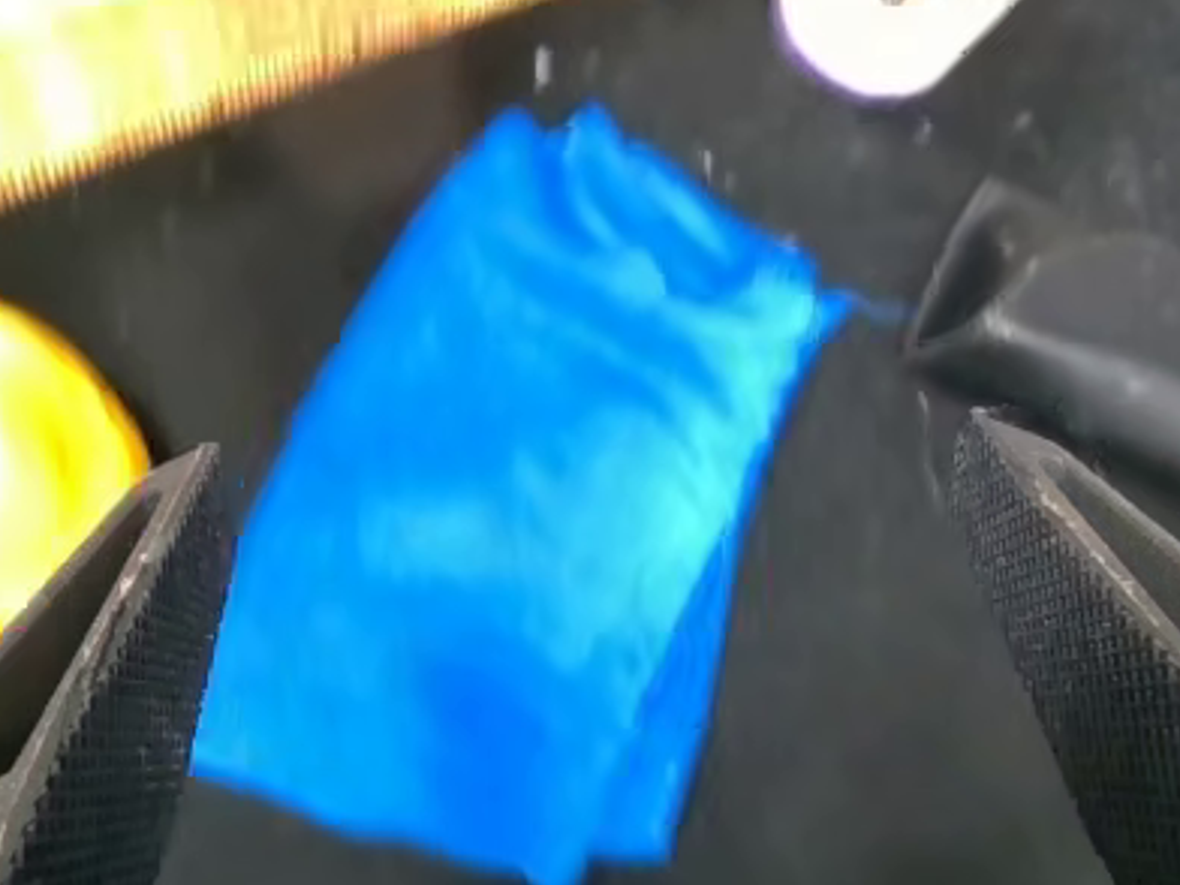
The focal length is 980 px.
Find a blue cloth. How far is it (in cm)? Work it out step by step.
Position in the image: (477, 624)
Endpoints: (408, 841), (632, 145)
Apparent span = √((632 − 408)² + (841 − 145)²) = 731 px
Actual span ≈ 18.6 cm
Distance from the camera = focal length × actual span / apparent span = 980 × 18.6 / 731 = 24.9 cm
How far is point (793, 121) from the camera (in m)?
0.301
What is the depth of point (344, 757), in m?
0.223
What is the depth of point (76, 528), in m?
0.205
